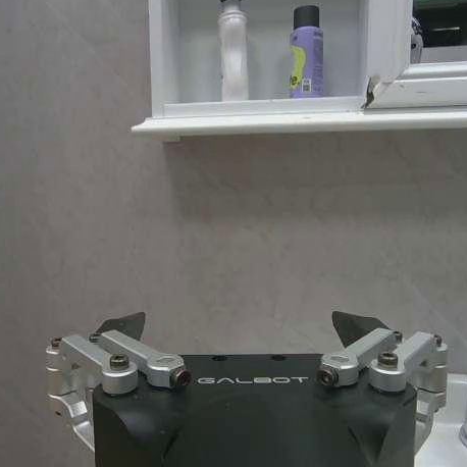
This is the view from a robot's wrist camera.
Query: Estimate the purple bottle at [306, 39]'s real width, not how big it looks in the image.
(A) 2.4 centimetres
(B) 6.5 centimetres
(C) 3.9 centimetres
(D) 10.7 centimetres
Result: (C) 3.9 centimetres
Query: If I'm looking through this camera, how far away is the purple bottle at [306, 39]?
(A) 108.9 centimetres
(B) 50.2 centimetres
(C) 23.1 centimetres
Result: (B) 50.2 centimetres
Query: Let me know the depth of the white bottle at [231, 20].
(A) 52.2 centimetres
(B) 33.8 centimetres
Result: (A) 52.2 centimetres
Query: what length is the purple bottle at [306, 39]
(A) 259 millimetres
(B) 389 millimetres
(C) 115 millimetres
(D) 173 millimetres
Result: (C) 115 millimetres
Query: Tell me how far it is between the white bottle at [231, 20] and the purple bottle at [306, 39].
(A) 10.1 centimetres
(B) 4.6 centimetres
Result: (A) 10.1 centimetres
